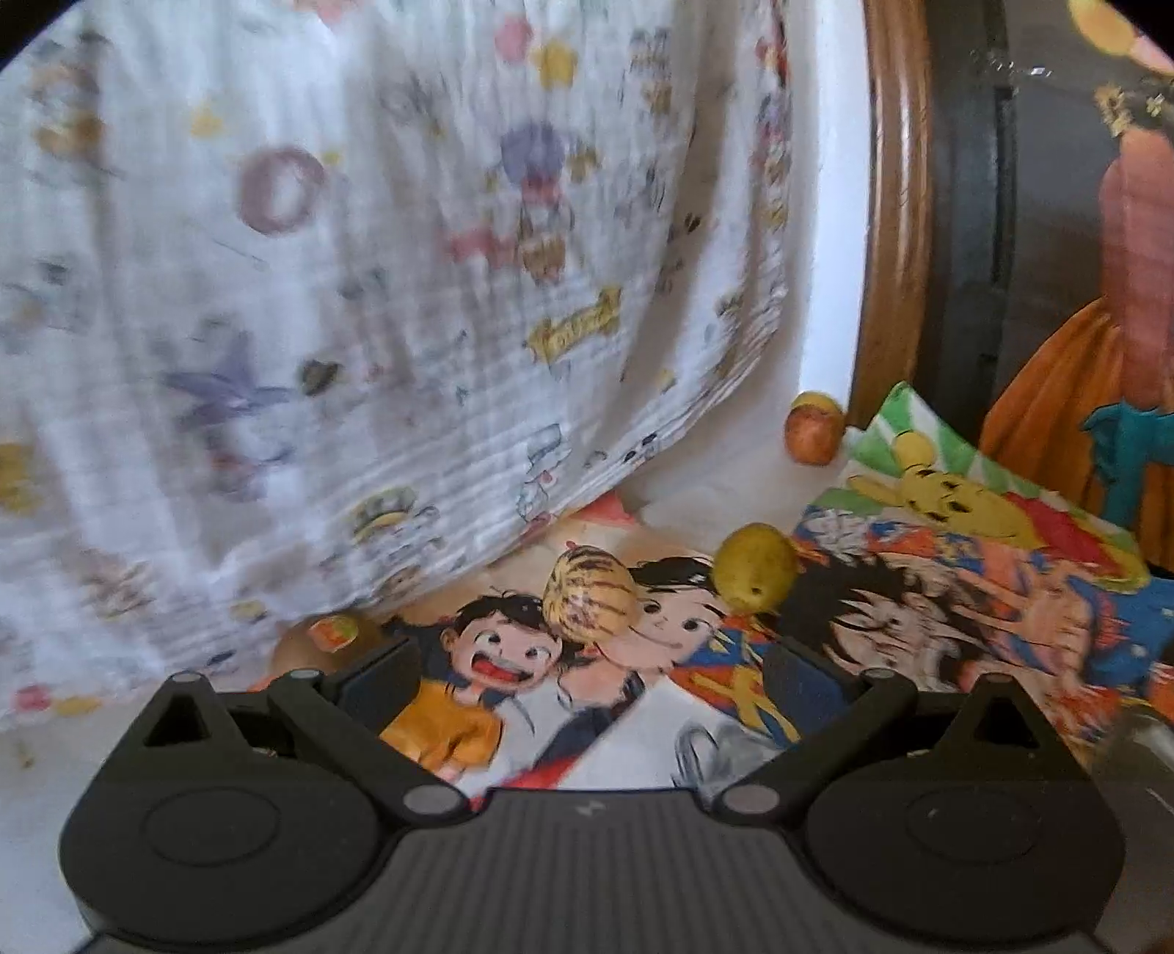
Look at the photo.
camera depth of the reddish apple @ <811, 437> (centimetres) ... 52.2
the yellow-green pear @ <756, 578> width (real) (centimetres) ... 5.0
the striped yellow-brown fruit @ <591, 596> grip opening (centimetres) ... 5.4
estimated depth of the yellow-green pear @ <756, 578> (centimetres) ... 30.4
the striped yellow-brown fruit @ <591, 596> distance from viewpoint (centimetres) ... 28.2
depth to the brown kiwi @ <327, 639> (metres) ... 0.222
